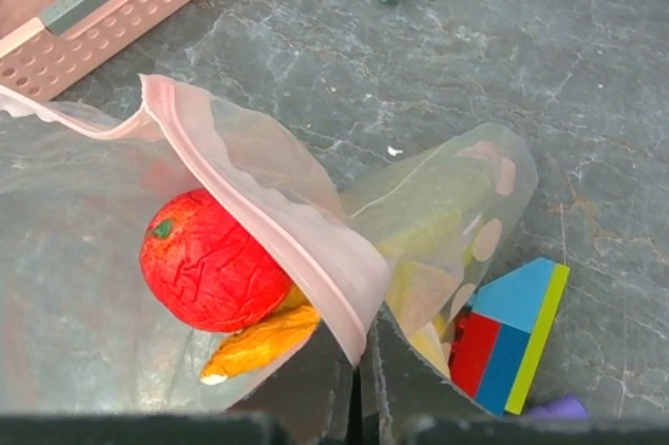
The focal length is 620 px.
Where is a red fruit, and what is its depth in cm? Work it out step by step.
Location: (218, 281)
Endpoints: (155, 217), (257, 321)
Size in pixels = sqrt((257 - 155)^2 + (321 - 217)^2) = 146 px
True size: about 6.6 cm
Depth = focal length * true size / size in pixels = 620 * 6.6 / 146 = 28.0 cm
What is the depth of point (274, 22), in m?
0.466
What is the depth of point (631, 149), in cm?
42.8
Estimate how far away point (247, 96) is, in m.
0.455
